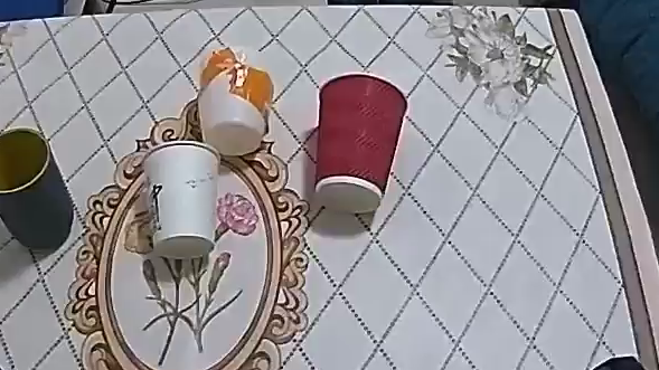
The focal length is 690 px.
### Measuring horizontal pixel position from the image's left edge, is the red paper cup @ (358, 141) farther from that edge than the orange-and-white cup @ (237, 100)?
yes

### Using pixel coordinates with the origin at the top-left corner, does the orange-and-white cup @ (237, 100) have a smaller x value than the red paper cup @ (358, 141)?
yes

